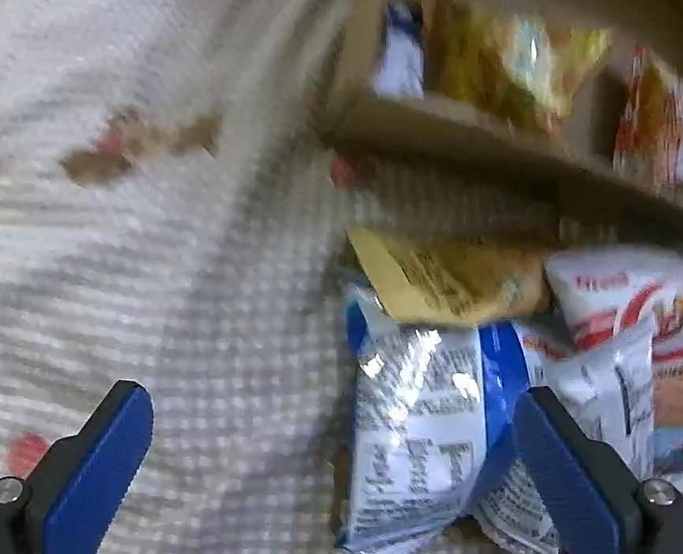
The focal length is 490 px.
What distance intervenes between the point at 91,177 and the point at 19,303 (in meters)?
0.06

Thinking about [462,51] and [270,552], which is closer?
[270,552]

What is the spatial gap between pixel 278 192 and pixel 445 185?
77 mm

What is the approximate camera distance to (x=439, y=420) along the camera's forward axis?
0.16 meters

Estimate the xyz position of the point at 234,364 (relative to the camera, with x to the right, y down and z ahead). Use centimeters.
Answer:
(-4.0, 3.3, 17.7)

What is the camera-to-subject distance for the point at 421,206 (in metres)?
0.21

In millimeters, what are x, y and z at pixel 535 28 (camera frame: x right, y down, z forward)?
(90, -113, 191)

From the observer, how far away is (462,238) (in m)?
0.21

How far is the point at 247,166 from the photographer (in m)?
0.20

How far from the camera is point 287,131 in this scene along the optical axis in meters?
0.21

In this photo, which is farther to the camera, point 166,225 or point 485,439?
point 166,225

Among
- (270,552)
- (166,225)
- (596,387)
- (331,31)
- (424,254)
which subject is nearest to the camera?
(596,387)

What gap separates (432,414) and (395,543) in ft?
0.16

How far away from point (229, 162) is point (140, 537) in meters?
0.15

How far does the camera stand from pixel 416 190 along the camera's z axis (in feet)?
0.71

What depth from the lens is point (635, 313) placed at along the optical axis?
156 mm

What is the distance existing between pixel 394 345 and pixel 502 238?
0.250ft

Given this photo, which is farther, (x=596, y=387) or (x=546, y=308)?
(x=546, y=308)

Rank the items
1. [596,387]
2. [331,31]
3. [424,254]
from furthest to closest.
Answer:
[331,31] > [424,254] > [596,387]

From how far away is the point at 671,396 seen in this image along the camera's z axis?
151 mm

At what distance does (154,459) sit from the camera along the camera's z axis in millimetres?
162

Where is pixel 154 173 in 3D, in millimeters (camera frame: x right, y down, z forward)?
(-79, -44, 194)

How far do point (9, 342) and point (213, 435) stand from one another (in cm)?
8.9
